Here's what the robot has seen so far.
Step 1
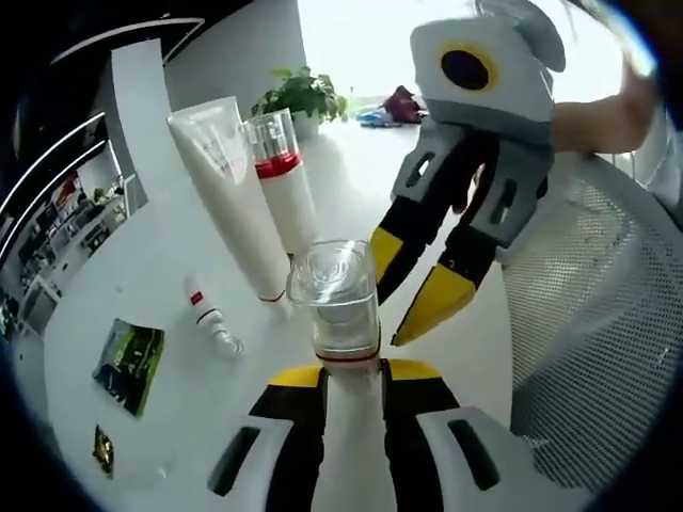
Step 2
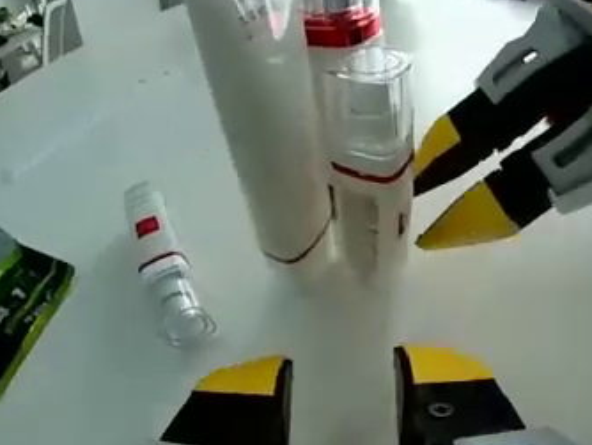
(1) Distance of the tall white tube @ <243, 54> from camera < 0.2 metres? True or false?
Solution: True
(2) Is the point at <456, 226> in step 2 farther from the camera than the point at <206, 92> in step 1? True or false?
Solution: False
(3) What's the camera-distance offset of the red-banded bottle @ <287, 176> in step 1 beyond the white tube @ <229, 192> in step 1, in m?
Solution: About 0.042 metres
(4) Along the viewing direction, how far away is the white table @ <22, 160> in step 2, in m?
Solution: About 0.380 metres
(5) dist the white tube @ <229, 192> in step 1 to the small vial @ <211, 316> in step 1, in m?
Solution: About 0.124 metres
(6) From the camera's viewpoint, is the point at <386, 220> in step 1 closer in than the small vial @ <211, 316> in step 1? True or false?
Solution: True
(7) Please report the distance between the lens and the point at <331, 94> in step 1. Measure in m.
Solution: About 0.760 metres
